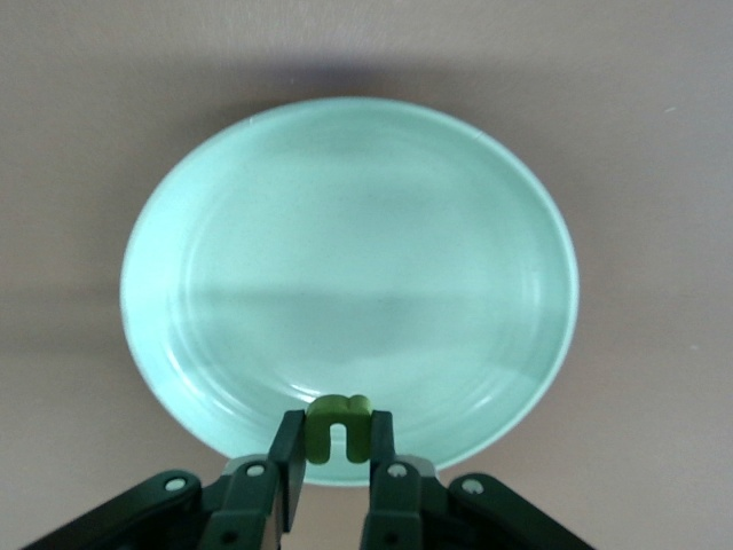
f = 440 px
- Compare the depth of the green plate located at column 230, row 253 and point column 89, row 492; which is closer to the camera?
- the green plate located at column 230, row 253
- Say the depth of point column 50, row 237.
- ~19.8 centimeters
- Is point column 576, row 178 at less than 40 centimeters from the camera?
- yes
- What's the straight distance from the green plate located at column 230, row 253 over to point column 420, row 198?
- ~8.7 centimeters
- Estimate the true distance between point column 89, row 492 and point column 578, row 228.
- ~31.9 centimeters
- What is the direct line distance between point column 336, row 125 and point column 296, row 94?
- ~2.3 centimeters
